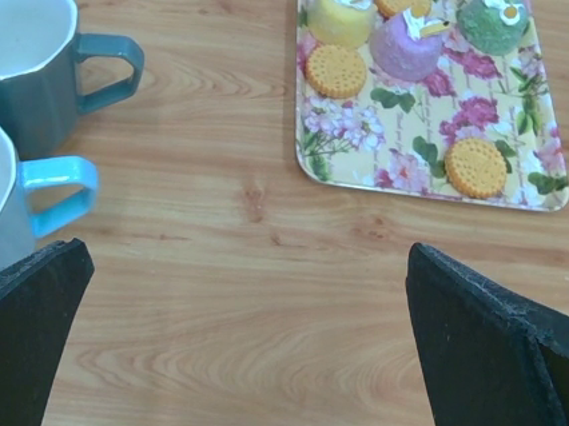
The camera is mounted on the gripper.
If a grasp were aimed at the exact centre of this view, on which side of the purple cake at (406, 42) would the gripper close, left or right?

Left.

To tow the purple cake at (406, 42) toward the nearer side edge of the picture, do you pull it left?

No.

